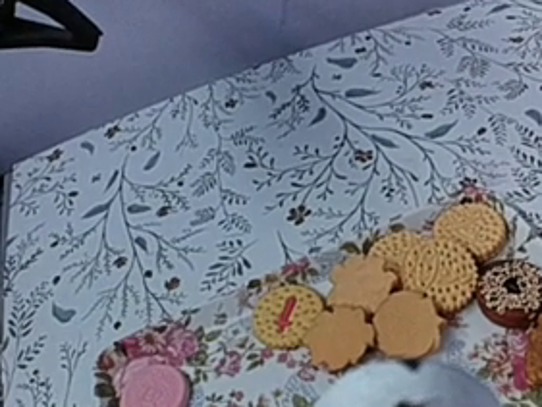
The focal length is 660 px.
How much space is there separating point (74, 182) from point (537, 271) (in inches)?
16.31

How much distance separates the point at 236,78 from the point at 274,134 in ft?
0.38

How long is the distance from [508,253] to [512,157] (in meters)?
0.10

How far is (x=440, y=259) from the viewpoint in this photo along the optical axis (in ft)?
1.27

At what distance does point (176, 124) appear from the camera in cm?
62.0

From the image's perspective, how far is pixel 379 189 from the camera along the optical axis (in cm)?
48.3

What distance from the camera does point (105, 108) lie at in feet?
2.37

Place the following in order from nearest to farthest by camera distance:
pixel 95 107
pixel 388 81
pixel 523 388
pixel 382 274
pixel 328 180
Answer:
pixel 523 388
pixel 382 274
pixel 328 180
pixel 388 81
pixel 95 107

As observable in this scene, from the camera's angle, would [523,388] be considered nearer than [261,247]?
Yes

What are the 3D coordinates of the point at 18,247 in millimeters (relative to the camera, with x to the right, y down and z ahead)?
(-222, 34, 548)

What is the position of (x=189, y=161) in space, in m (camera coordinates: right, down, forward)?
(-0.071, -0.037, 0.571)

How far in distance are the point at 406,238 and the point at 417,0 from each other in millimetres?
426

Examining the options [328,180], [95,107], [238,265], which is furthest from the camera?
[95,107]

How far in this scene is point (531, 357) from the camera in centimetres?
33.3

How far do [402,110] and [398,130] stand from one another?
0.03 meters

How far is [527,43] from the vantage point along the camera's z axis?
585mm

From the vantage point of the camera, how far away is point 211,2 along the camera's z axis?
68.2 centimetres

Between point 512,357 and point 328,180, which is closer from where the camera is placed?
point 512,357

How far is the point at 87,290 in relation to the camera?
0.48 metres

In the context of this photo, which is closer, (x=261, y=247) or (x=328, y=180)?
(x=261, y=247)

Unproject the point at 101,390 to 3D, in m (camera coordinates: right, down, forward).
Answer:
(-0.110, 0.114, 0.396)

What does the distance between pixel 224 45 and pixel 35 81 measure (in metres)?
0.21

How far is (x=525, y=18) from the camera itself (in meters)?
0.62
